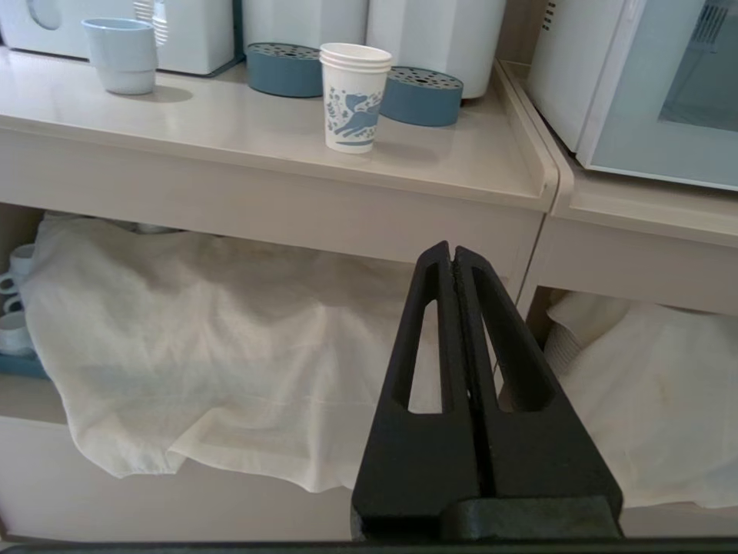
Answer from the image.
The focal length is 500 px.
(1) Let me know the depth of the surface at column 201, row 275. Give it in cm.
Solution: 80.8 cm
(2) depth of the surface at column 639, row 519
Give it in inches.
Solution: 31.2 in
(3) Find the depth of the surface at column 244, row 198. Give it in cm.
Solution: 55.4 cm
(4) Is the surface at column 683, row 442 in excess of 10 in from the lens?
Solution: yes
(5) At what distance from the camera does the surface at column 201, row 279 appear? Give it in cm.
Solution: 80.3 cm
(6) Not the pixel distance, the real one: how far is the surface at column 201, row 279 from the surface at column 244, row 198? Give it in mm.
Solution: 293 mm
